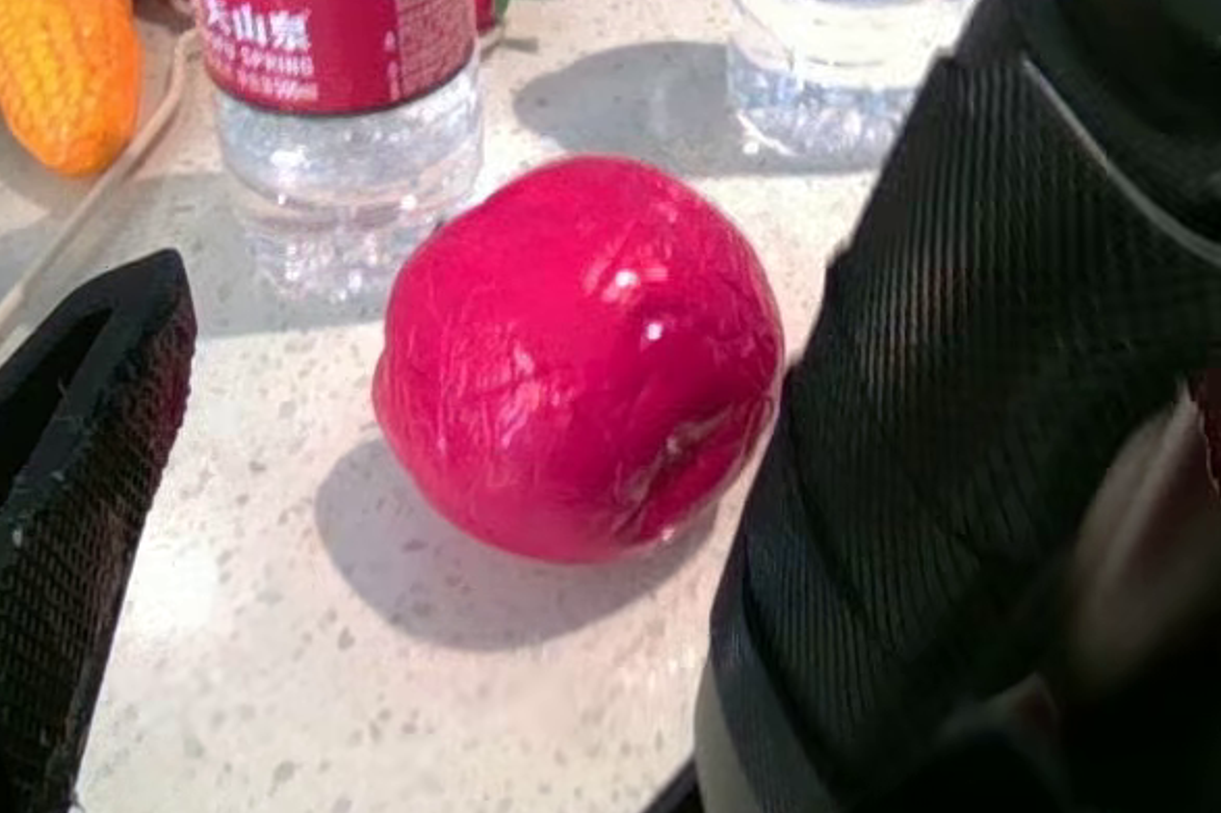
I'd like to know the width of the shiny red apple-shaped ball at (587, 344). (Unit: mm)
77 mm
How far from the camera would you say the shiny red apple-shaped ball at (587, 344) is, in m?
0.239 m
